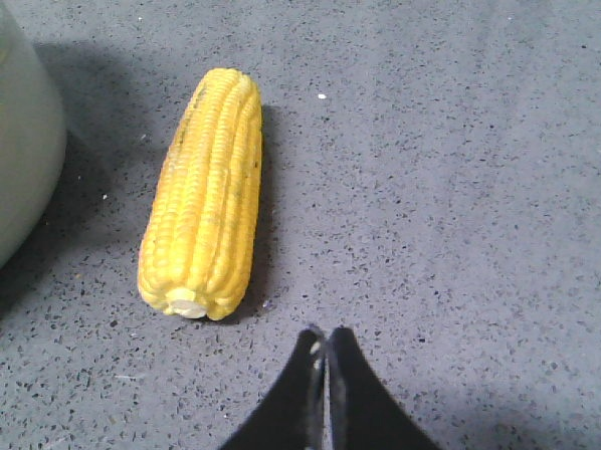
How far left/right must the TCP travel to sit in line with the corn near (195, 256)? Use mm.
55 left
